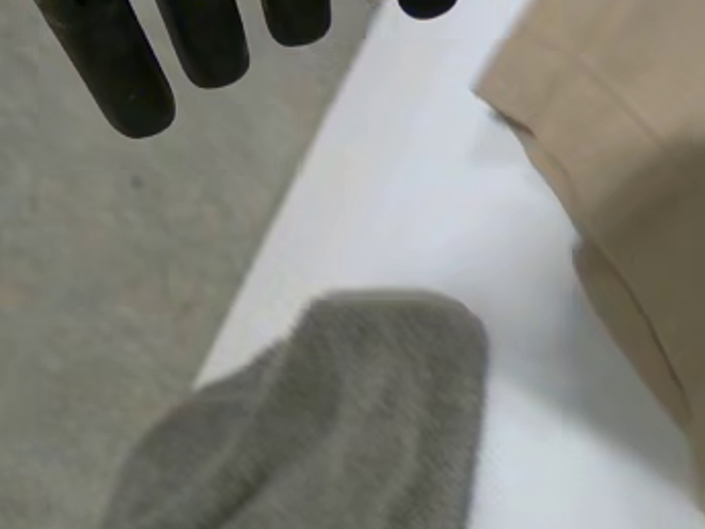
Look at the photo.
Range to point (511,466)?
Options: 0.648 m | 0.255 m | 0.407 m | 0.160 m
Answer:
0.255 m
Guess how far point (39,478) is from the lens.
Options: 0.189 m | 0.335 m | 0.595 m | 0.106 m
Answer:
0.595 m
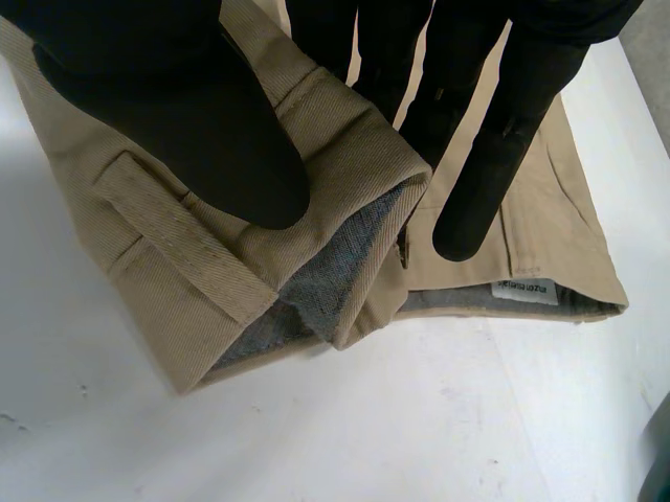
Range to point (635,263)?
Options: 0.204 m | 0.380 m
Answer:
0.380 m
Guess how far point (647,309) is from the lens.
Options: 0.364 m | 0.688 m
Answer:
0.364 m
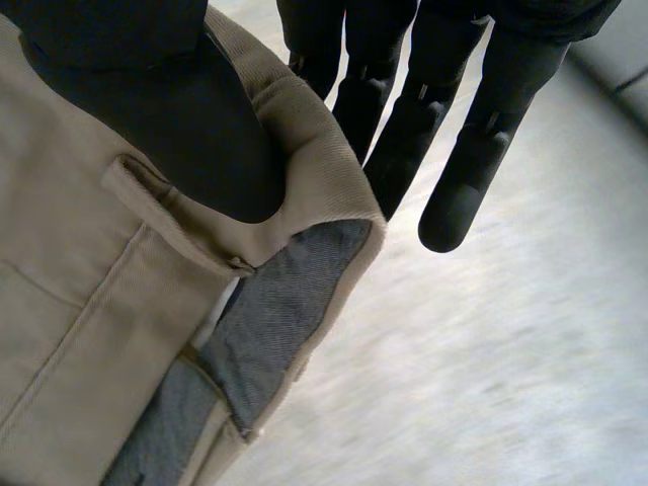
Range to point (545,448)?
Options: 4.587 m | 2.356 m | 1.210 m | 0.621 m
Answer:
0.621 m
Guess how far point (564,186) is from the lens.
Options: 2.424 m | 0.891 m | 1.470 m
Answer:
0.891 m
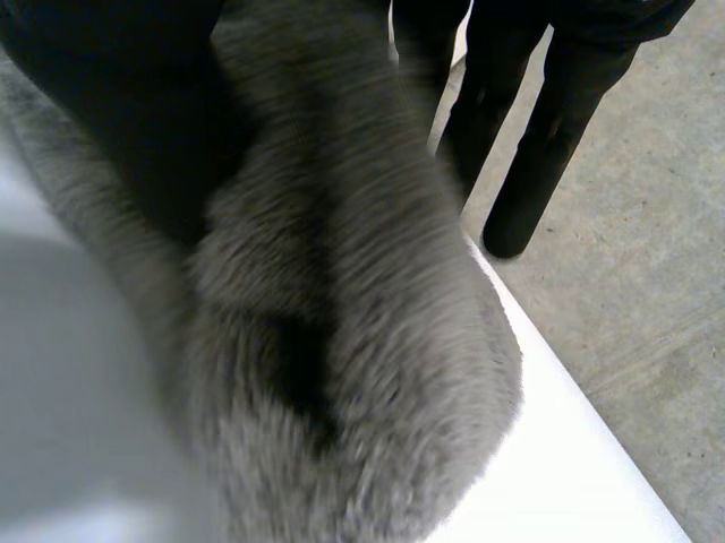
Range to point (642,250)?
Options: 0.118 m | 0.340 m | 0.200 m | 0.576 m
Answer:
0.576 m
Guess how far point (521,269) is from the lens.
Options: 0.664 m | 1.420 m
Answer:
0.664 m
